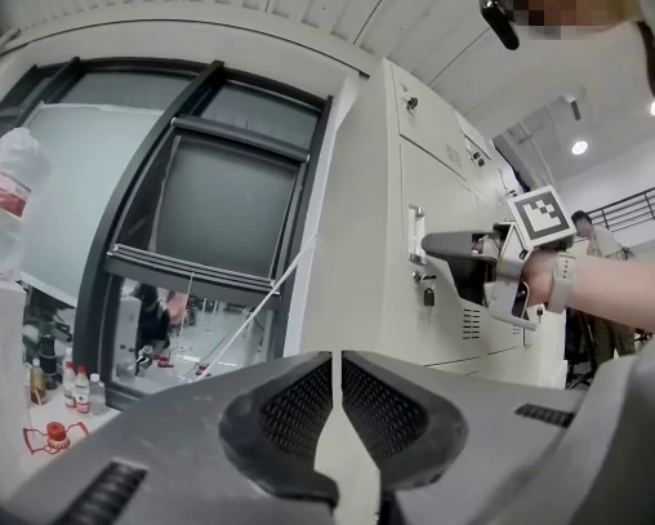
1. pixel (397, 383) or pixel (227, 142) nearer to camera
pixel (397, 383)
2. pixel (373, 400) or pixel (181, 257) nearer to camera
pixel (373, 400)
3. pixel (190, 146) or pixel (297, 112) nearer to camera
pixel (190, 146)
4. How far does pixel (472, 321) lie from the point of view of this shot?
approximately 338 mm
